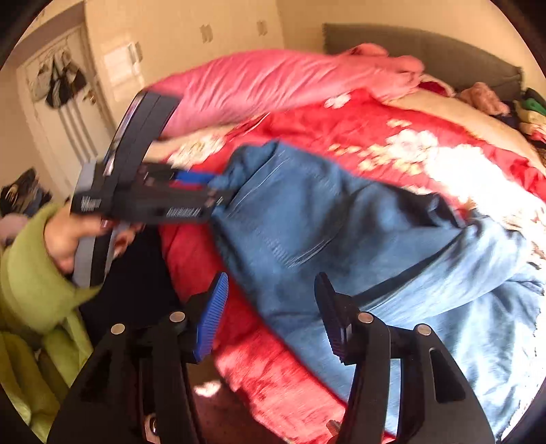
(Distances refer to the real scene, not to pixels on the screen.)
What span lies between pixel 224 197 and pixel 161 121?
0.103m

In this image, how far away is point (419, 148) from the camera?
28.7cm

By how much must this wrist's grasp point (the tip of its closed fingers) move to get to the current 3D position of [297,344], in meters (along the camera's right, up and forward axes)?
(0.019, -0.053, 0.008)

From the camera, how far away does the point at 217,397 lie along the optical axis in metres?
0.293

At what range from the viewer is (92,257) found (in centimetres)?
15.2

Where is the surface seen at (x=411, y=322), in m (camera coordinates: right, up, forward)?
(0.107, -0.074, 0.119)

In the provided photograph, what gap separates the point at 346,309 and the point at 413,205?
0.145 metres

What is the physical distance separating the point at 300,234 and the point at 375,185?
0.332 feet

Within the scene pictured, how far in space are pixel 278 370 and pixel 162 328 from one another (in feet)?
0.389

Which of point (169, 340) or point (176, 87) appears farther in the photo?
point (176, 87)

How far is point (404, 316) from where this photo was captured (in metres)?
0.124

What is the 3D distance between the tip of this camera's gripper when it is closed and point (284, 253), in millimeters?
60

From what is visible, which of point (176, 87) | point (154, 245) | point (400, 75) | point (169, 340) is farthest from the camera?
point (400, 75)

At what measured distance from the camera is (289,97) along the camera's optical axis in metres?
0.518

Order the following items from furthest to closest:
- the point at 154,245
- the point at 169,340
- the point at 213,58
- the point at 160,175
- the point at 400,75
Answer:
1. the point at 213,58
2. the point at 400,75
3. the point at 154,245
4. the point at 160,175
5. the point at 169,340

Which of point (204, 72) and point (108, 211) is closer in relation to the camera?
point (108, 211)

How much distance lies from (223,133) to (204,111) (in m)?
0.082

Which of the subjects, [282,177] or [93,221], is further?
[282,177]

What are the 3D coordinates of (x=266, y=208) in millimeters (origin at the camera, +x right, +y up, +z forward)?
(-5, 17, 213)

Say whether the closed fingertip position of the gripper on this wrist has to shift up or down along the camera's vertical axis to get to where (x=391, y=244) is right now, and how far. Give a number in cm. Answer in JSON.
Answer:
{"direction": "up", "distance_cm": 2.1}

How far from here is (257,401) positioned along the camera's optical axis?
14.1 centimetres

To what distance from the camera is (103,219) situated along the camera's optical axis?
0.415ft

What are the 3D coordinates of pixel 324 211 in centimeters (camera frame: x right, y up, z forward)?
(5.5, 1.3, 21.0)

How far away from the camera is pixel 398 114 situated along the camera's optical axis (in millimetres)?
425

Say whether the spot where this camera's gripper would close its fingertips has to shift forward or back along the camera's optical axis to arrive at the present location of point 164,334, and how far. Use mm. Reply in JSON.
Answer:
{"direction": "back", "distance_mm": 67}

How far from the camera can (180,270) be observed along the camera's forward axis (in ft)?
0.771

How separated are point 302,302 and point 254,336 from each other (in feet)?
0.174
